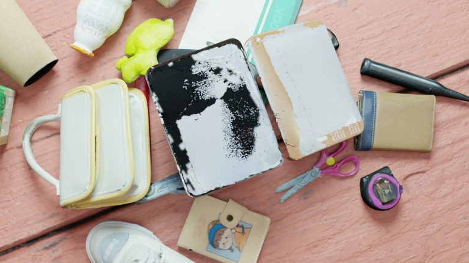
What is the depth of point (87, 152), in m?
0.718
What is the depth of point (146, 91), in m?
0.787
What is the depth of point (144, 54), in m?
0.773
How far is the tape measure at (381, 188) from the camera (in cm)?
80.3
